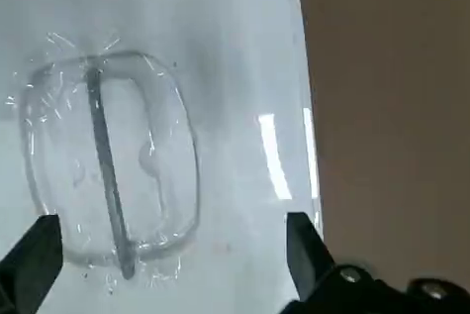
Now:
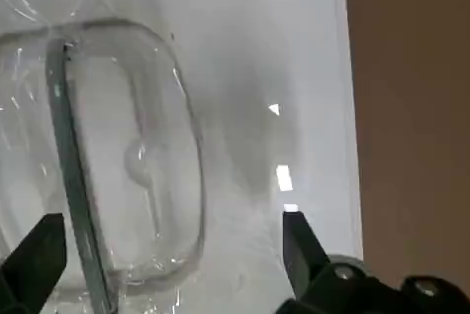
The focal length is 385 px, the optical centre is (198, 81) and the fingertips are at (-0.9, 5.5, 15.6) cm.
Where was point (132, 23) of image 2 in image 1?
[144, 54]
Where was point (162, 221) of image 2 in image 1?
[167, 204]
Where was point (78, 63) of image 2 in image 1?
[105, 83]
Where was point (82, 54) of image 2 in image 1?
[108, 77]
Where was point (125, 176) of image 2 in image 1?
[139, 168]
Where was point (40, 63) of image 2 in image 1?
[77, 83]
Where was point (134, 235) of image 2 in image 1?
[144, 213]
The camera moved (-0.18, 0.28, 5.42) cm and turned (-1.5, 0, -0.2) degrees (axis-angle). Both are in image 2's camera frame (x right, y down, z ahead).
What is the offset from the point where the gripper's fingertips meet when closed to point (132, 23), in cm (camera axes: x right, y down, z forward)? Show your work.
Match in image 1: (144, 54)
Lens distortion: small
With the camera's turn undone = (144, 54) rotated by (1.5, 0, 0.2) degrees = (144, 44)
Shift in y = 44 - 23 = 21 px
Pixels from centre = 44 - 81 = -37 px
Depth = (focal length · move down - pixels from centre · move ahead) / shift = (385 · 0.28 - (-37) · 5.42) / 21 = (107.8 - (-200.54)) / 21 = 308.34 / 21 = 14.7 cm
Right of the camera = (x - centre x) · depth / focal length = (132 - 198) · 14.7 / 385 = -2.5 cm
Down from the camera = (y - centre y) · depth / focal length = (23 - 81) · 14.7 / 385 = -2.2 cm
Offset = (right, down, depth) - fingertips = (-2.5, -2.2, 14.7) - (-0.9, 5.5, 15.6) = (-1.6, -7.7, -0.9) cm
Between the fingers? no
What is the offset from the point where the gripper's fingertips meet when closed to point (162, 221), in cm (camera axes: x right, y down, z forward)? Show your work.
Match in image 1: (167, 204)
Lens distortion: small
With the camera's turn undone = (167, 204) rotated by (1.5, 0, 0.2) degrees = (167, 193)
Shift in y = 193 - 221 = -28 px
Pixels from centre = 193 - 81 = 112 px
Depth = (focal length · move down - pixels from centre · move ahead) / shift = (385 · 0.28 - 112 · 5.42) / (-28) = (107.8 - 607.04) / (-28) = -499.24 / (-28) = 17.8 cm
Right of the camera = (x - centre x) · depth / focal length = (162 - 198) · 17.8 / 385 = -1.7 cm
Down from the camera = (y - centre y) · depth / focal length = (221 - 81) · 17.8 / 385 = 6.5 cm
Offset = (right, down, depth) - fingertips = (-1.7, 6.5, 17.8) - (-0.9, 5.5, 15.6) = (-0.8, 1.0, 2.2) cm
Between the fingers? no
